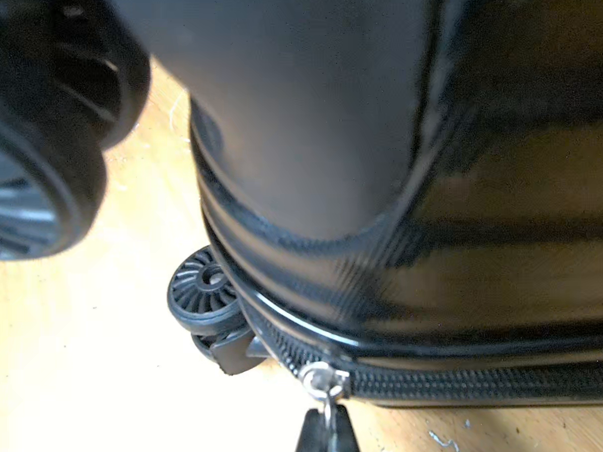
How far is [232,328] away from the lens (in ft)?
0.50

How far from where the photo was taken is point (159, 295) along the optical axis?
228 millimetres

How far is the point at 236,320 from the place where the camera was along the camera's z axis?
15.0cm

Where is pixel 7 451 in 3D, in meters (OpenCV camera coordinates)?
(-0.163, 0.117, 0.186)

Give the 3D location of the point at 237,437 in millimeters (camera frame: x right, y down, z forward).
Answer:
(-33, 103, 173)

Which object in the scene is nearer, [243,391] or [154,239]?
[243,391]

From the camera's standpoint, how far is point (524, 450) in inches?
6.04

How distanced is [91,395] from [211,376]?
0.07 meters

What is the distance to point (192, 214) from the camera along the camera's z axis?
10.38 inches

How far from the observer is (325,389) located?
0.10 meters

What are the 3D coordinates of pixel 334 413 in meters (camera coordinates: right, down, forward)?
(0.009, 0.047, 0.088)

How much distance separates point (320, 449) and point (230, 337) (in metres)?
0.08

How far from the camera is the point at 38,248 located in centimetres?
7.1

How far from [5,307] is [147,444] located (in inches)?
5.88

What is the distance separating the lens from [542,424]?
0.16m

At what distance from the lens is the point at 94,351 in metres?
0.21

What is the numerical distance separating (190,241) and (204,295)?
0.10m

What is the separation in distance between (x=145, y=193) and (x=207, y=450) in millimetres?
192

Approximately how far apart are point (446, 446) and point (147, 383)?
6.53 inches

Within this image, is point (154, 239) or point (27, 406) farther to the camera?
point (154, 239)
